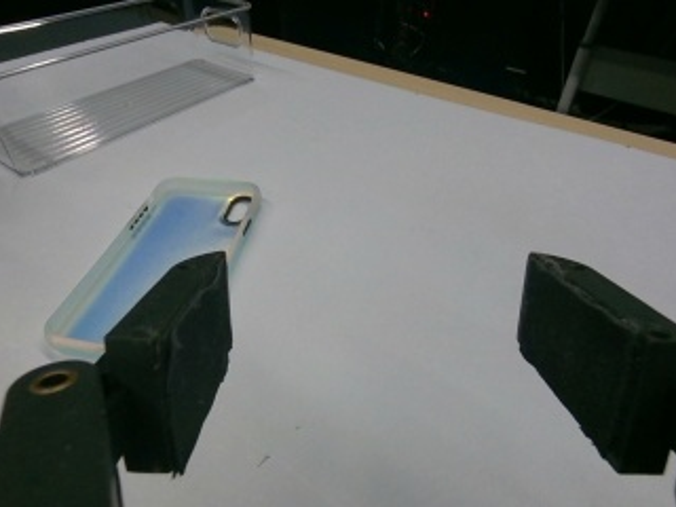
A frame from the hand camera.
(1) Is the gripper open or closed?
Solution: It is open.
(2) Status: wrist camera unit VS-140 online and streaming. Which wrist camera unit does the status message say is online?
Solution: VS-140
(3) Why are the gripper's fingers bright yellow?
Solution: They aren't yellow; they're dark, nearly black.
(4) Check whether the spot at (516, 231) lies at a greater depth than the spot at (193, 353). Return a boolean.
Solution: True
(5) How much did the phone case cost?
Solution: The photo can't show what the phone case cost.
